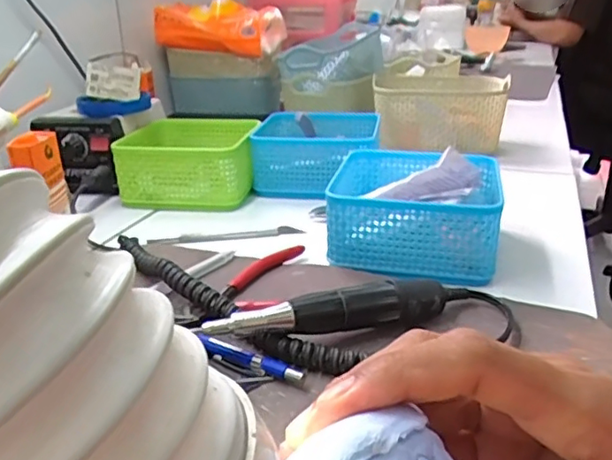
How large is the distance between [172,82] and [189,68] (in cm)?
3.4

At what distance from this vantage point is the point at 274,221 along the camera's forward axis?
56.9cm

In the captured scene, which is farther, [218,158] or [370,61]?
[370,61]

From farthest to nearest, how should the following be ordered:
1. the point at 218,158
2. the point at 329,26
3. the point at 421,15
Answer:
1. the point at 421,15
2. the point at 329,26
3. the point at 218,158

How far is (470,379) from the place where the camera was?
0.160 meters

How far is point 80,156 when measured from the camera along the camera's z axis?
609 mm

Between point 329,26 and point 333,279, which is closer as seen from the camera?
point 333,279

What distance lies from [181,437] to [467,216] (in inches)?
13.51

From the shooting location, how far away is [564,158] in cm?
72.7

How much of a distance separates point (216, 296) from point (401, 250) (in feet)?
0.465

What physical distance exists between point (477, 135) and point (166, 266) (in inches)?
18.48

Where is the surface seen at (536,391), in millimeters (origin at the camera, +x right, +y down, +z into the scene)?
(64, 45, 163)

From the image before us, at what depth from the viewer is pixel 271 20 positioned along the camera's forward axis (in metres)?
0.794

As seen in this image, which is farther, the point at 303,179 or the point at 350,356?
the point at 303,179

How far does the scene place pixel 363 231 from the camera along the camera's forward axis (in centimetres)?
43.7

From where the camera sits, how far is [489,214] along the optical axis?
0.409m

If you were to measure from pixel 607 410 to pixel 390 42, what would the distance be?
1.387 meters

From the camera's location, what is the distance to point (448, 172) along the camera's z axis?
1.544 feet

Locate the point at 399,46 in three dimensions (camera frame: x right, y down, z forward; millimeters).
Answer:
(234, -460, 1476)

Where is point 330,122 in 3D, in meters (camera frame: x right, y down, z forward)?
(0.028, -0.123, 0.675)

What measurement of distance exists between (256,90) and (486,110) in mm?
322

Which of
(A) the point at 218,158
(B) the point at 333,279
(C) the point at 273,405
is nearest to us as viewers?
(C) the point at 273,405

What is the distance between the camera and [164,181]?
1.881ft
